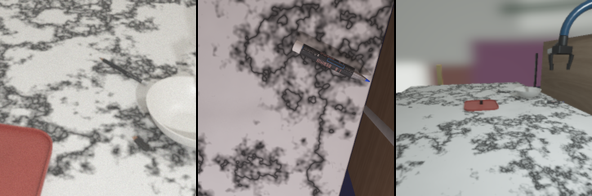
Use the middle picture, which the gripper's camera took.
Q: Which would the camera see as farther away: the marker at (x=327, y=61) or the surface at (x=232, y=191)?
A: surface at (x=232, y=191)
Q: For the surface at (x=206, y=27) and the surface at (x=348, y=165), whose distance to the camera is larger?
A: surface at (x=348, y=165)
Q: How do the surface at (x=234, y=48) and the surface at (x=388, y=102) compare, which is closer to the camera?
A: surface at (x=234, y=48)
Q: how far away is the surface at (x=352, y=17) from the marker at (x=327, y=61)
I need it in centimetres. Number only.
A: 6.9
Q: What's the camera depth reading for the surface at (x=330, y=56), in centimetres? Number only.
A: 26.0
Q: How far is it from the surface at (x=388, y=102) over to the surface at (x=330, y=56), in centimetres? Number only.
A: 65.8
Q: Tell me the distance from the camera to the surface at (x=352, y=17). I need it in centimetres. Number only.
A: 25.6
